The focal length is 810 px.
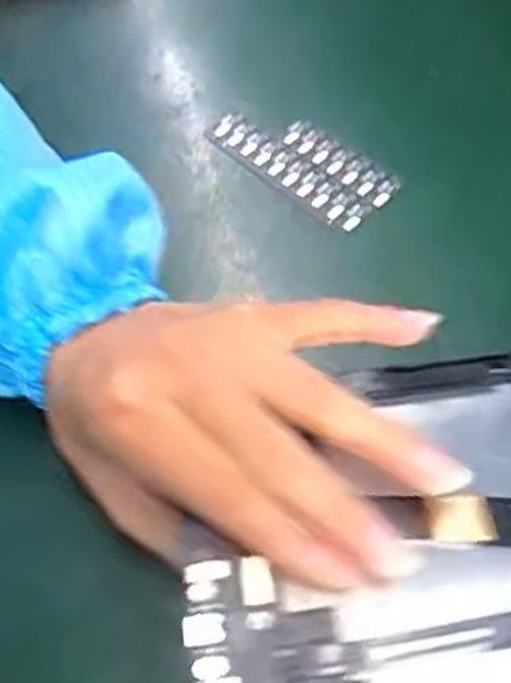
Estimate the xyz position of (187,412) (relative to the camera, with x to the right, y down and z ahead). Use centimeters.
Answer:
(-2.0, 2.1, 24.1)

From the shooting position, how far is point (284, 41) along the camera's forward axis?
0.748 m

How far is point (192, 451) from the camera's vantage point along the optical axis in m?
0.237

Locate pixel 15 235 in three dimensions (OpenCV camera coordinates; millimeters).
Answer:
(-84, -37, 285)

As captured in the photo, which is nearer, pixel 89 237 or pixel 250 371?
pixel 250 371

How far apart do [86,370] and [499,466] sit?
0.438 ft

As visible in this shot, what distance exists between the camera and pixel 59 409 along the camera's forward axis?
0.277 meters

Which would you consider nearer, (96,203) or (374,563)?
(374,563)

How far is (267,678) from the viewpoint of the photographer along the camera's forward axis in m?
0.223

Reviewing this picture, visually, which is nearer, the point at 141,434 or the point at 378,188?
the point at 141,434

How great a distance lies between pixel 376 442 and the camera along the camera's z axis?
23.9 centimetres

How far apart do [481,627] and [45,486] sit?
17.4cm

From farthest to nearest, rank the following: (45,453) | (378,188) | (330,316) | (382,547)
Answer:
(378,188) → (45,453) → (330,316) → (382,547)

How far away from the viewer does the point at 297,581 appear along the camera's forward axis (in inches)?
9.19

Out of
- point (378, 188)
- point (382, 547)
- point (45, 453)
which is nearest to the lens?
point (382, 547)

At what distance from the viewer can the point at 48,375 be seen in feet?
0.931

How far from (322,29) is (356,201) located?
41.6cm

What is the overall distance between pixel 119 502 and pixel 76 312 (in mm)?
68

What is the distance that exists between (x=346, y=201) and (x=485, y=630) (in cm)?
20.8

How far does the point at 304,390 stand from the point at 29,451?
0.449 feet

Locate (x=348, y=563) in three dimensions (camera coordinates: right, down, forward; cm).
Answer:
(2.6, 6.2, 23.3)

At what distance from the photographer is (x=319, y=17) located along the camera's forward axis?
2.374 ft

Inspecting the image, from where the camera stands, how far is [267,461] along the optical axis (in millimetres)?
238
